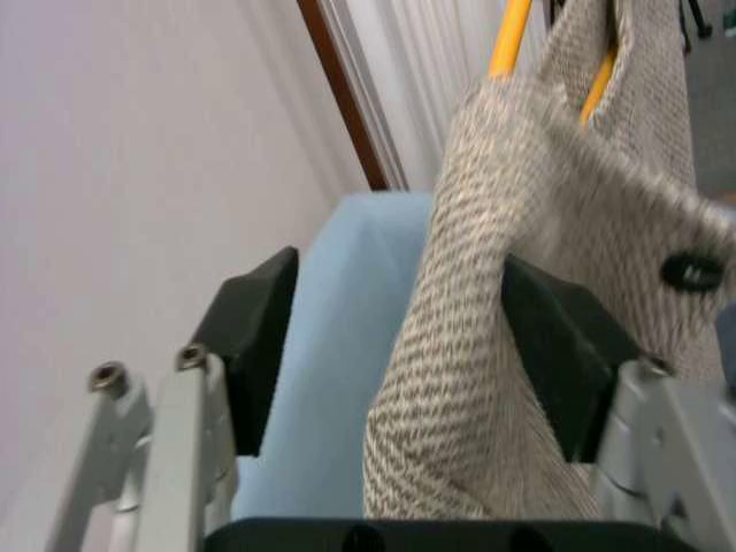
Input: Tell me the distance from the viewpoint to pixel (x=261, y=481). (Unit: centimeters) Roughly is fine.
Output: 47 centimetres or so.
